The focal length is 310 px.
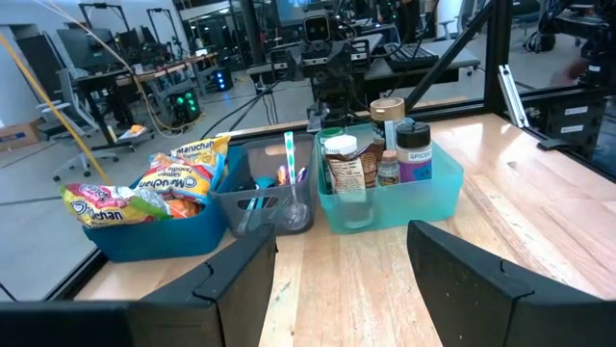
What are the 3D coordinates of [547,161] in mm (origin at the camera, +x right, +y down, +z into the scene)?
(375, -24, 488)

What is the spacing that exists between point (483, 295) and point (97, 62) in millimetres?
4769

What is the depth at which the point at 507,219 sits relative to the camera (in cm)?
38.5

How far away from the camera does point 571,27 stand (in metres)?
0.681

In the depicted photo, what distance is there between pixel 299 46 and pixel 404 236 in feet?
1.274

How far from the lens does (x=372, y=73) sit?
1.049 metres

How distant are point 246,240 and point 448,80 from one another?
3.529 feet

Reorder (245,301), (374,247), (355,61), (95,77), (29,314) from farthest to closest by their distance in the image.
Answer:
1. (95,77)
2. (355,61)
3. (374,247)
4. (245,301)
5. (29,314)

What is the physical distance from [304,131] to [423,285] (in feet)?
2.350

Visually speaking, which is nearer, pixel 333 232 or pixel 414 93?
pixel 333 232

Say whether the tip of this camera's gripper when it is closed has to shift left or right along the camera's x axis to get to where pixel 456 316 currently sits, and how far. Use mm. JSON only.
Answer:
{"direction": "right", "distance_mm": 26}

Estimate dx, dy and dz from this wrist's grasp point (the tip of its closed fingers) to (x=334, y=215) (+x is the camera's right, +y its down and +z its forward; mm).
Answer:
(21, 30, 290)

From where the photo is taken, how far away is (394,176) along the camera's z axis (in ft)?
1.549

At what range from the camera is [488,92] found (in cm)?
70.3

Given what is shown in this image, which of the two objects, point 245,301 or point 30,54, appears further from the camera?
point 30,54

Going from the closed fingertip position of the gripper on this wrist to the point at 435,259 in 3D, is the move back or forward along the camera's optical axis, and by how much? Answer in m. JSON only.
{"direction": "back", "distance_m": 0.024}

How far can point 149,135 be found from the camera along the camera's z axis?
440.1 cm

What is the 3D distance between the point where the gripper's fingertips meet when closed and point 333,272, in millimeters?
267

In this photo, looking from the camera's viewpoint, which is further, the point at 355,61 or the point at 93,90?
the point at 93,90

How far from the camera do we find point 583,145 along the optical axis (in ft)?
2.393

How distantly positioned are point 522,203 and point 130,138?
462.4 cm

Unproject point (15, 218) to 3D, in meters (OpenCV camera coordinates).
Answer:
(-2.673, 0.376, 2.801)

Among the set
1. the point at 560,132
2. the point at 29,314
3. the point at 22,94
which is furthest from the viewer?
the point at 22,94

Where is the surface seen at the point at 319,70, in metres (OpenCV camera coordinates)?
(0.016, -0.197, 0.579)

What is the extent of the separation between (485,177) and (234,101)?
190.77 inches

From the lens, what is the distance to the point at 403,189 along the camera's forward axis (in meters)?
0.378

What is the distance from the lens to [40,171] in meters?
3.969
